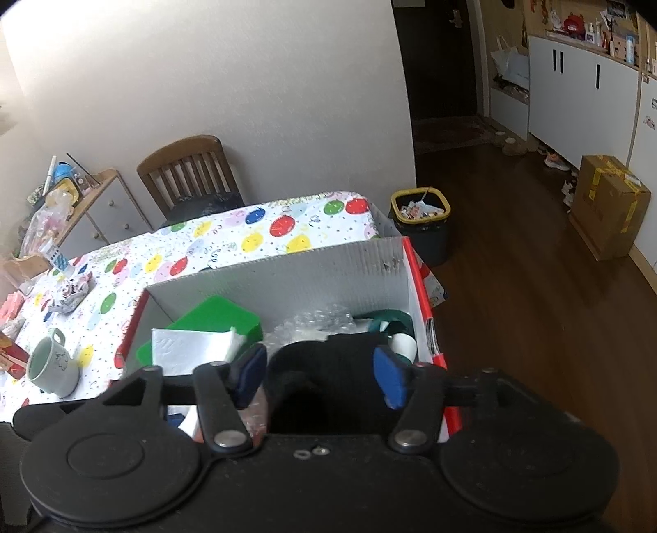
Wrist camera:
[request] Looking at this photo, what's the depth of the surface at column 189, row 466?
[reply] 4.5 cm.
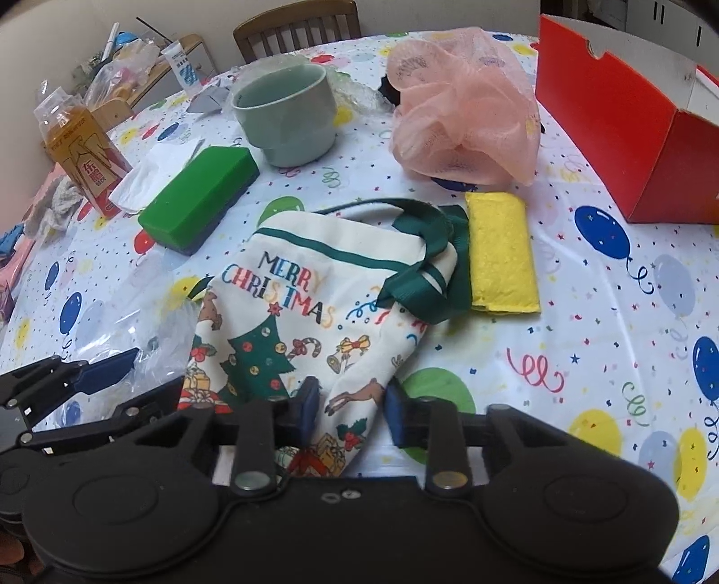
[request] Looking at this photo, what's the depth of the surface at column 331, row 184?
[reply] 26.1 cm.
